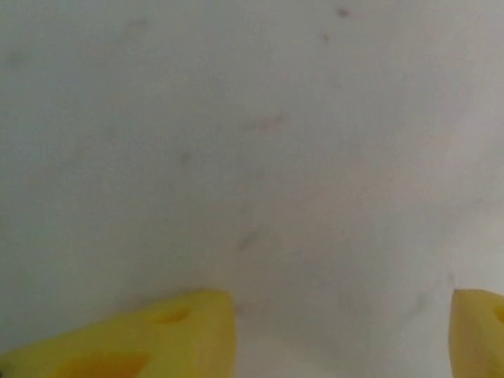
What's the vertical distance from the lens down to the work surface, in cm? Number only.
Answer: 9.9
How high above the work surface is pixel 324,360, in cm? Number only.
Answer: 0.0
